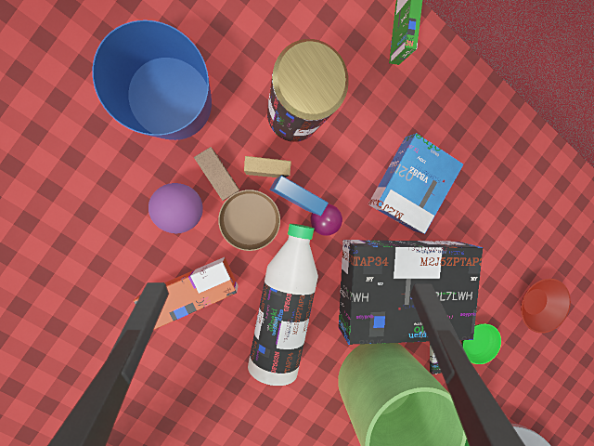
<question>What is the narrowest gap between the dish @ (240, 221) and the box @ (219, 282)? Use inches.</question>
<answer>0.8</answer>
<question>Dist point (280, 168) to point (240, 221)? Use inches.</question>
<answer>3.9</answer>
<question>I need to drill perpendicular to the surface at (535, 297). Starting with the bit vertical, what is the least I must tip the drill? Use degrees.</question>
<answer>0</answer>
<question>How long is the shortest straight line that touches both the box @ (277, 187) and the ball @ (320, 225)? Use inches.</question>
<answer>0.2</answer>
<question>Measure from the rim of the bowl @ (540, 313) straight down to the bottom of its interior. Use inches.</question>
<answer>0.6</answer>
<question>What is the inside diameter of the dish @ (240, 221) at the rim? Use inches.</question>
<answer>2.8</answer>
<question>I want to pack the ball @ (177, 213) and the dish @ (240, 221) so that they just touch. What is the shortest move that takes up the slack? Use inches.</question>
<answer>0.7</answer>
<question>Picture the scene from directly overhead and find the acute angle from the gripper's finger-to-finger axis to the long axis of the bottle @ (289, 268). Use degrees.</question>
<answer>79</answer>
